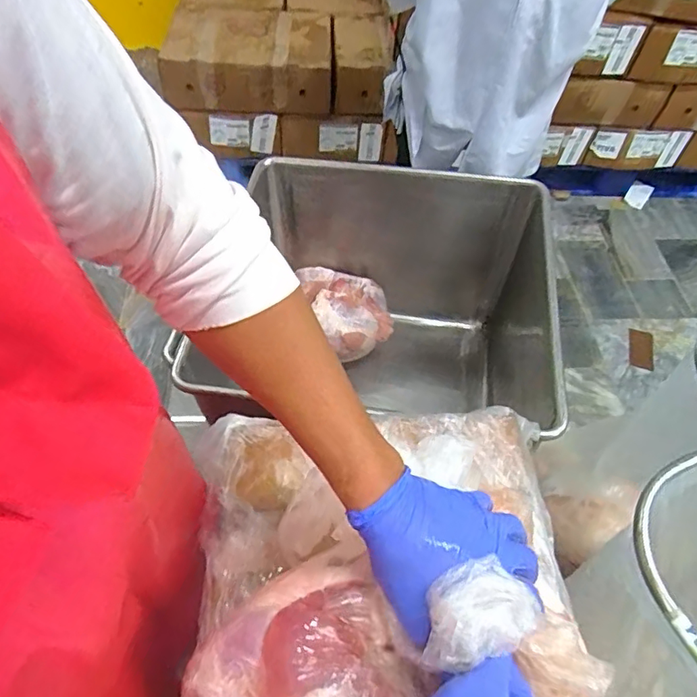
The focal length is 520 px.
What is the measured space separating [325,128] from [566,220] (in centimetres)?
101.9

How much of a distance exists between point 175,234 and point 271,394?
0.414ft

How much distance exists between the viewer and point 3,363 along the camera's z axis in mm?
155

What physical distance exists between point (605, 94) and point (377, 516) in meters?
1.907

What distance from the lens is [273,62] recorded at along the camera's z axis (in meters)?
1.794

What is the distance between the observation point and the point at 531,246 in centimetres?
125.9

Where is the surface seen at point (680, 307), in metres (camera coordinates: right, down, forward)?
(1.162, -0.143, 1.823)

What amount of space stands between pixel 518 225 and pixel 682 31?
3.039 feet

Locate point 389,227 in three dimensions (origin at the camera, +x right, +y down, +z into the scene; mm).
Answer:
(111, -328, 1411)

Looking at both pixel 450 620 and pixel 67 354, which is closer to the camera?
pixel 67 354

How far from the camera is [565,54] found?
43.12 inches

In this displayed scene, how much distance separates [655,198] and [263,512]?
213.7 cm

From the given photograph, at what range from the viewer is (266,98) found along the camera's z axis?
185.9cm

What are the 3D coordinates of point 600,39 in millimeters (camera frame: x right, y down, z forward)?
(758, -931, 1568)

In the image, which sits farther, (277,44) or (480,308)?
(277,44)

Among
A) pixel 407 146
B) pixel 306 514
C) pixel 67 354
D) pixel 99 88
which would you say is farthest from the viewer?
pixel 407 146

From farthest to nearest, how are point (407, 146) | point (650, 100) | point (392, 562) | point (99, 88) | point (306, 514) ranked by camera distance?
point (650, 100)
point (407, 146)
point (306, 514)
point (392, 562)
point (99, 88)

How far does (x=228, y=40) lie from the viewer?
1.799 m

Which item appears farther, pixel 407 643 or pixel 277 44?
pixel 277 44

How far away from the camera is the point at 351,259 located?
1.466 metres

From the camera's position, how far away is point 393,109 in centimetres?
135.2

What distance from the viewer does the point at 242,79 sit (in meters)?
1.830

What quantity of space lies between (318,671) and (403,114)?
1270 mm
